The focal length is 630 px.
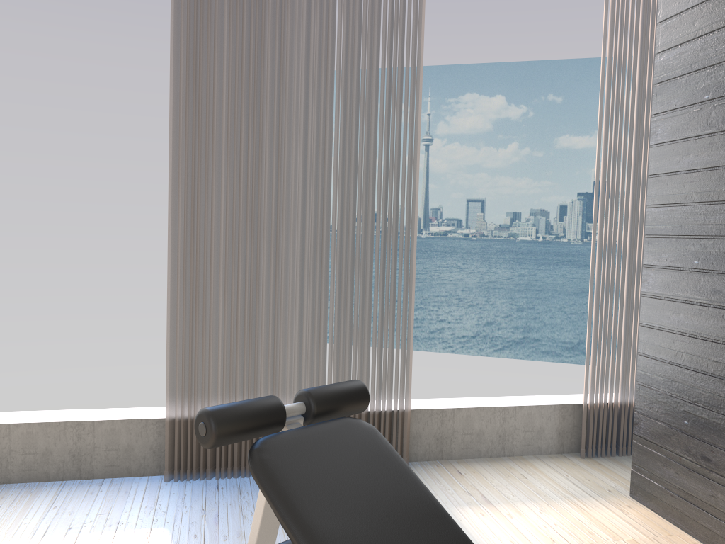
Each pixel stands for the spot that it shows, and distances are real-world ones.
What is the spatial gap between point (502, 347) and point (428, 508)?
31333 millimetres

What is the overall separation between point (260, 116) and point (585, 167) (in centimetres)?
2988

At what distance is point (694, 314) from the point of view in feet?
7.84

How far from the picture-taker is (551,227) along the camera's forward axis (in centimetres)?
3069

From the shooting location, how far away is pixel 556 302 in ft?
101

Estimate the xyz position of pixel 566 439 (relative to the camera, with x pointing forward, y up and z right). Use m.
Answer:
(3.26, -0.87, 1.06)

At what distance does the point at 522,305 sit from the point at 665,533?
29.7 m

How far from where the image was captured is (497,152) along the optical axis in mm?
31270

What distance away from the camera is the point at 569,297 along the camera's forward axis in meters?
30.6

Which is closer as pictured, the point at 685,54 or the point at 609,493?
the point at 685,54

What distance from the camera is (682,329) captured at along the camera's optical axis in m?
2.45

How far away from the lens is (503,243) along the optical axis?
31.4m

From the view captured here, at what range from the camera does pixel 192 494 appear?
103 inches

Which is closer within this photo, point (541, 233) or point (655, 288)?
point (655, 288)

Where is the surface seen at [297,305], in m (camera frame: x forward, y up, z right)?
(2.82, -0.15, -0.29)

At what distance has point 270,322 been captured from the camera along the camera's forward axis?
2.80m

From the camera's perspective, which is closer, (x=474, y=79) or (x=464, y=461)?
(x=464, y=461)

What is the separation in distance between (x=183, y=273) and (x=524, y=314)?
2994 cm

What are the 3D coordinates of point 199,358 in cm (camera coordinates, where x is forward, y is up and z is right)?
(275, -38, -72)

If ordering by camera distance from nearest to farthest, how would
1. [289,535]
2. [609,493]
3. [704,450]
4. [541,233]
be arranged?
[289,535] → [704,450] → [609,493] → [541,233]

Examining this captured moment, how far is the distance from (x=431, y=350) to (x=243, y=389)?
99.9ft

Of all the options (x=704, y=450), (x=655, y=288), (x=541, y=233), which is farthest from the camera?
(x=541, y=233)

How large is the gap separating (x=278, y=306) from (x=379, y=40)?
1.29 m
